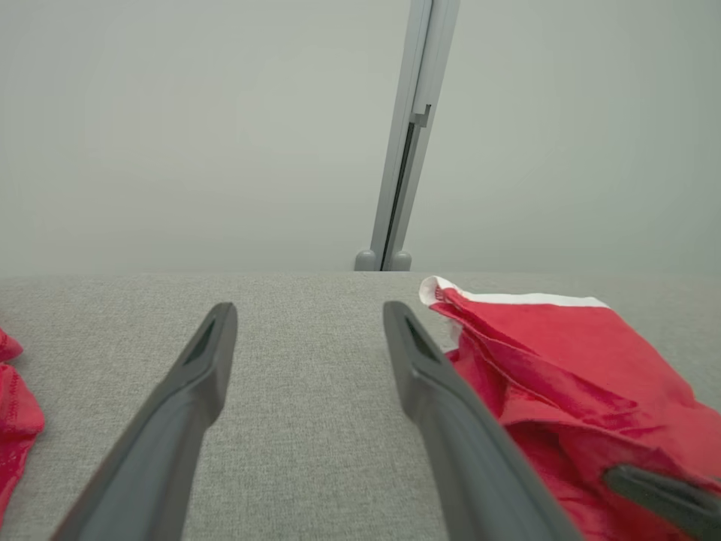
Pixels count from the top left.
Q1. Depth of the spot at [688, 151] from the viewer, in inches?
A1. 31 inches

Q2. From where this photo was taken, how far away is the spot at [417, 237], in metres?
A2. 0.75 metres

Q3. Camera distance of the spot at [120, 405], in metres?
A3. 0.19 metres

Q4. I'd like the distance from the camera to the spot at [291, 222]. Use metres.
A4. 0.67 metres

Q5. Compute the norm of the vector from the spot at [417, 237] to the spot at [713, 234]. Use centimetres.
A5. 71 centimetres

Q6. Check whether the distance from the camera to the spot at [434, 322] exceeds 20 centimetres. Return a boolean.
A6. true

